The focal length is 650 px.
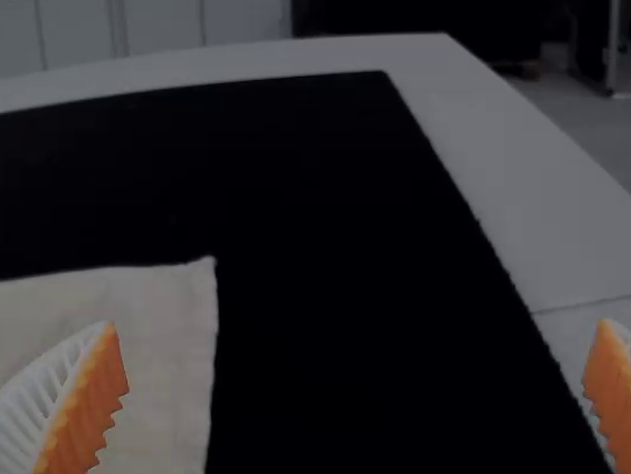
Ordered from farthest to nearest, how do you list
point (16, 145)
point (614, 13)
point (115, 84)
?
point (614, 13)
point (115, 84)
point (16, 145)

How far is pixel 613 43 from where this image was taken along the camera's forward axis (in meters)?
2.816

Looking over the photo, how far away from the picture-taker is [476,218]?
1.723 ft

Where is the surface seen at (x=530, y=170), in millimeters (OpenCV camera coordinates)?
(222, -69, 633)

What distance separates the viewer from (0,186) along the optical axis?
0.616 metres

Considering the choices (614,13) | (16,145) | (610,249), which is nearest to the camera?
(610,249)

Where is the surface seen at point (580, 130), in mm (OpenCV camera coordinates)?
(1187, -480, 2646)

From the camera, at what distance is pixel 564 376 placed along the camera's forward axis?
1.186 feet

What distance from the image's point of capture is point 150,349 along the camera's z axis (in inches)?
15.43

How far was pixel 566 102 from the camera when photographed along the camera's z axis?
2956 mm

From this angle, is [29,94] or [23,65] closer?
[29,94]

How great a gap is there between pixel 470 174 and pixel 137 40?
126.99 inches

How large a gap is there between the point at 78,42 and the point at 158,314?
343.9 centimetres

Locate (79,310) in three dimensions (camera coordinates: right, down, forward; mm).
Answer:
(-169, 52, 427)

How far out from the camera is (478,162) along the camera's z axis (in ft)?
2.130

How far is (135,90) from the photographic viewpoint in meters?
0.889

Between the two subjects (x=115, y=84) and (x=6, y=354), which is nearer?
(x=6, y=354)

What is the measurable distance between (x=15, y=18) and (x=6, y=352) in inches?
139.39

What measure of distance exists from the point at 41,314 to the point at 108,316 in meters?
0.056

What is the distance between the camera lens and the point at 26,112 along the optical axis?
2.678 ft

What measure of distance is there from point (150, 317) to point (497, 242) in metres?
0.287

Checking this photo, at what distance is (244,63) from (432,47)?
32.0 cm
